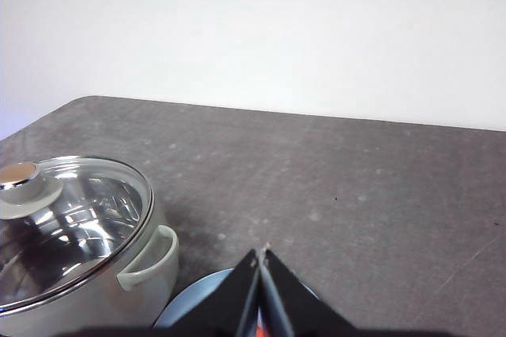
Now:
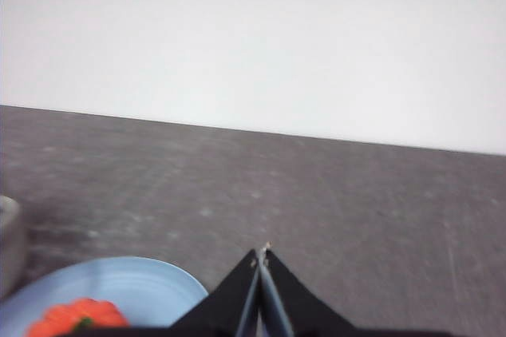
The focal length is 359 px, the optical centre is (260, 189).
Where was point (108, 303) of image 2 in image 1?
hidden
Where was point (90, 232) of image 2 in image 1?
[219, 235]
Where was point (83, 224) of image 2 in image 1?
[212, 226]
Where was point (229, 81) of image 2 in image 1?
[332, 70]
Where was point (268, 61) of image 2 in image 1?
[375, 48]
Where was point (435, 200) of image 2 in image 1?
out of view
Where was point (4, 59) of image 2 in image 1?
[126, 57]
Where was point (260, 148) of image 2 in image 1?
[364, 141]
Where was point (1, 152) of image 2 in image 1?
[135, 150]
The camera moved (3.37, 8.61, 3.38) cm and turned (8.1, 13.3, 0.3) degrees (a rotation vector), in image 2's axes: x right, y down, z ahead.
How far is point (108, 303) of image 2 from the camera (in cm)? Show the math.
In image 1: hidden, so can't triangulate
Estimated depth ≈ 28.9 cm
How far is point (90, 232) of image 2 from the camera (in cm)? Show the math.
In image 1: (219, 235)
Lens distortion: small
With the camera's turn undone = (219, 235) rotated by (-8.1, -13.3, -0.3) degrees = (128, 293)
Parallax in y = 293 - 232 = 61 px
Pixels from centre = 293 - 189 = 104 px
Depth = (focal length × move down - pixels from centre × move ahead) / parallax = (359 × 8.61 - 104 × 3.38) / 61 = (3090.99 - 351.52) / 61 = 2739.47 / 61 = 44.9 cm
